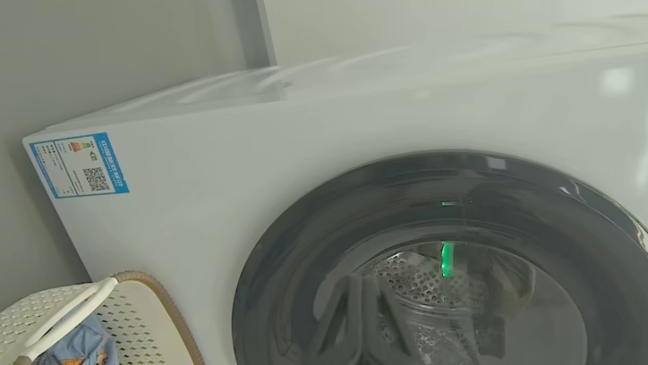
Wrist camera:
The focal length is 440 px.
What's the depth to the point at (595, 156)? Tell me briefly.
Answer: The estimated depth of the point at (595, 156) from the camera is 35.8 cm.
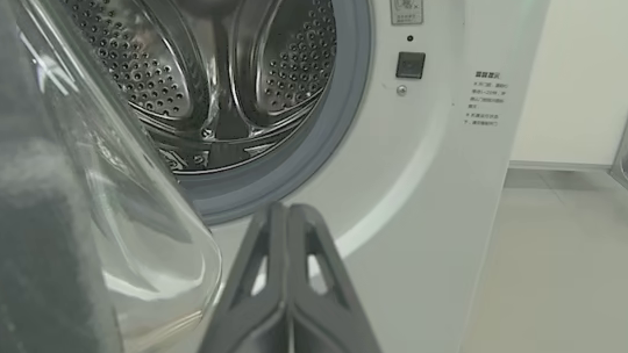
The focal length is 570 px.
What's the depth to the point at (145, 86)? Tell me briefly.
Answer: The estimated depth of the point at (145, 86) from the camera is 51.5 cm.
